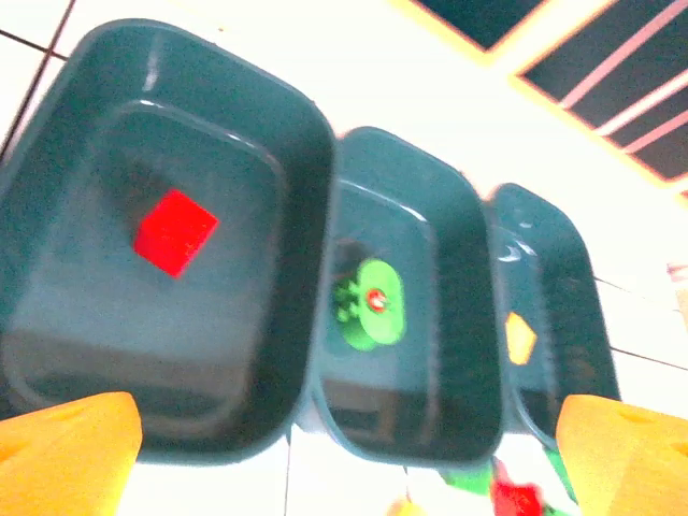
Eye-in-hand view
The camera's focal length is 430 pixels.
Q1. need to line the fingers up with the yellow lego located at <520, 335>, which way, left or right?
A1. From what I can see, right.

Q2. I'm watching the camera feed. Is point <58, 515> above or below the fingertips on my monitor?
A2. In the image, point <58, 515> is below the fingertips.

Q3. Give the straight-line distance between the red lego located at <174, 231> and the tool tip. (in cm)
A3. About 18.2 cm.

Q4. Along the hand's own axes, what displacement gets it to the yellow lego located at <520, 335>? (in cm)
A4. It's 17.5 cm right, 18.2 cm down and 27.6 cm forward in the gripper's frame.

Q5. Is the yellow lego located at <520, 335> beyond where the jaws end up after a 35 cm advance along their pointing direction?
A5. Nope.

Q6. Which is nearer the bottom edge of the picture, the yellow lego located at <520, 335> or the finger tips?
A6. The finger tips are closer to the bottom edge than the yellow lego located at <520, 335>.

